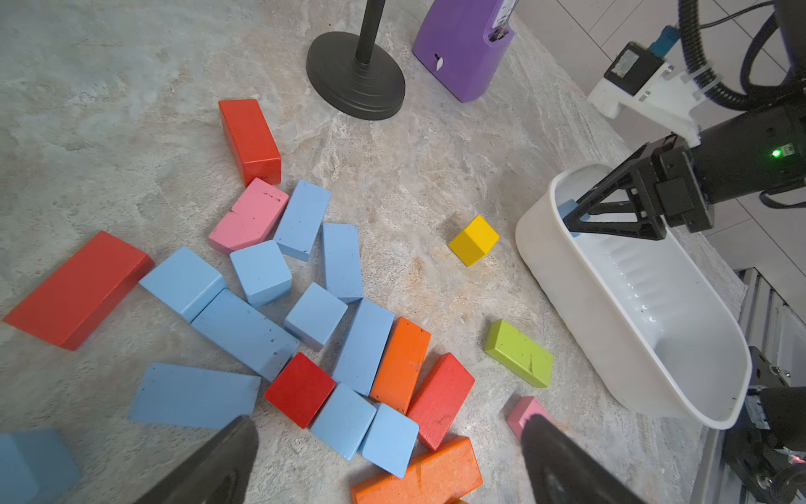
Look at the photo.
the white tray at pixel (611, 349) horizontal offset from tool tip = 196 mm right
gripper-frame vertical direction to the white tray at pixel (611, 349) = down
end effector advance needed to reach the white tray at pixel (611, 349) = 129 mm
